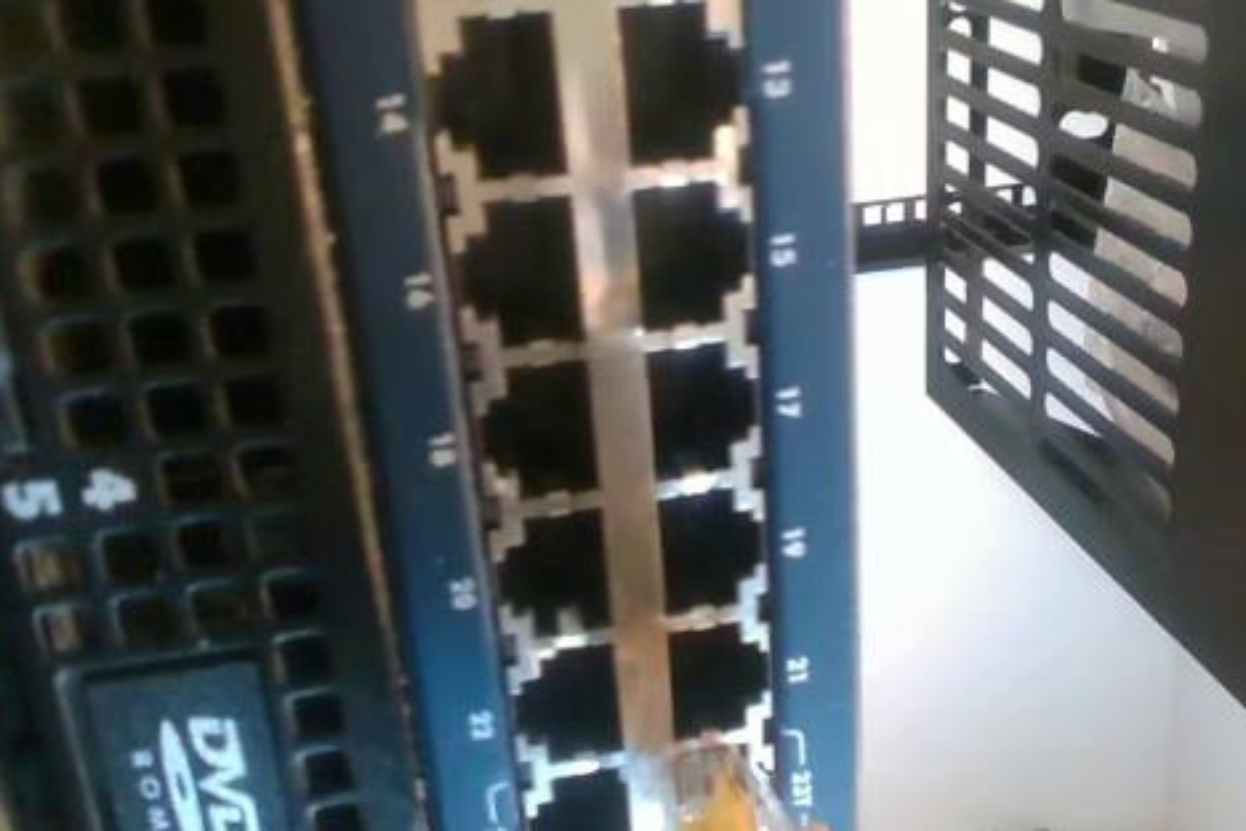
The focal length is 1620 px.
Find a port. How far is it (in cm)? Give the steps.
Position in the image: (698, 398)
Edges: (697, 348), (709, 470)
Span in the image = √((709 - 697)² + (470 - 348)²) = 123 px
Physical span ≈ 1.2 cm
Depth = focal length × physical span / span in the image = 1620 × 1.2 / 123 = 15.8 cm
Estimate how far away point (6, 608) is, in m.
0.13
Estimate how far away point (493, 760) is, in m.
0.16
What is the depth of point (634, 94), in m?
0.13
